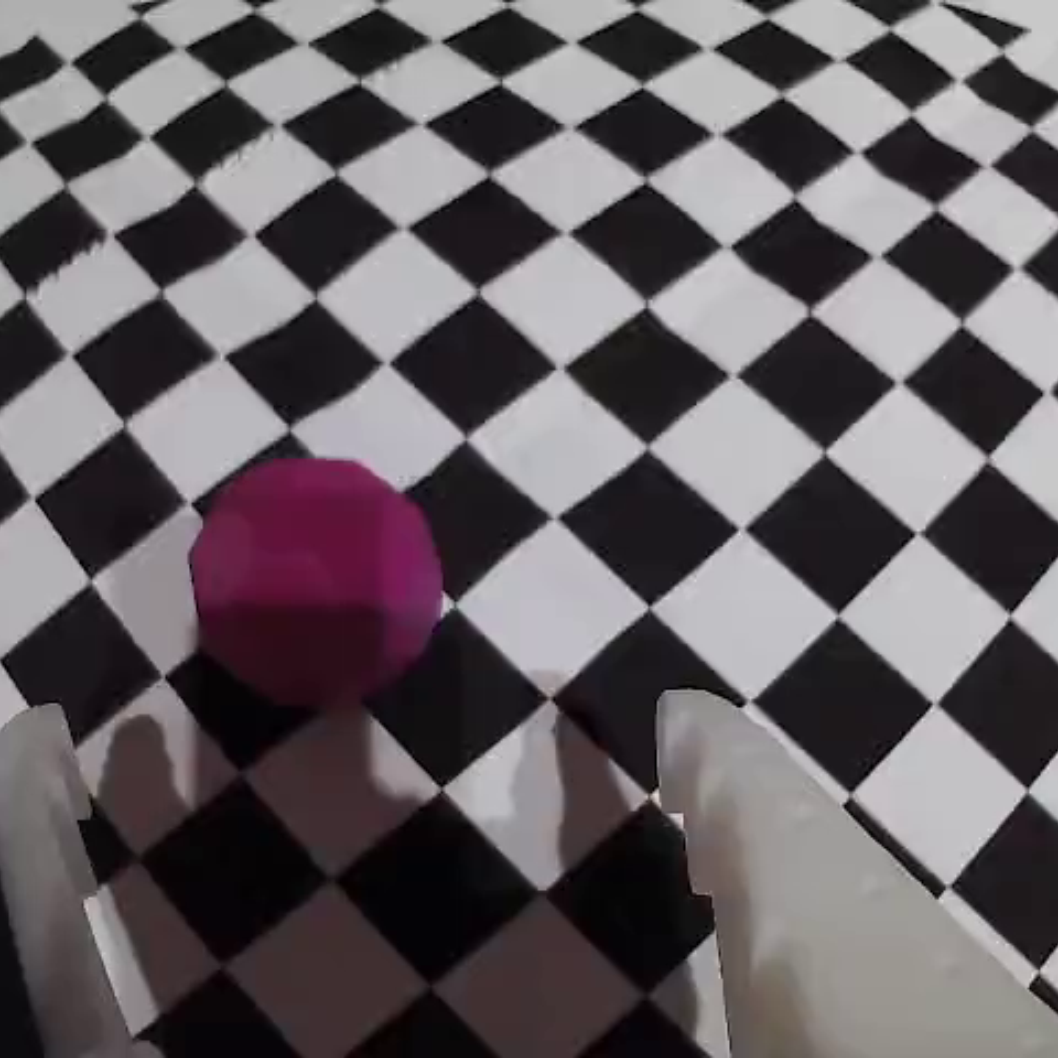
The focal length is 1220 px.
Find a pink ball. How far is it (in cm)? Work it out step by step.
Pixel: (316, 578)
Endpoints: (301, 460), (333, 705)
Apparent size = sqrt((333 - 301)^2 + (705 - 460)^2) = 247 px
Actual size ≈ 3.2 cm
Depth = focal length * actual size / apparent size = 1220 * 3.2 / 247 = 15.8 cm
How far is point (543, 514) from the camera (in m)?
0.183
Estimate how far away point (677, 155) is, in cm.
22.0
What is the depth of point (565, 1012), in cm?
14.8
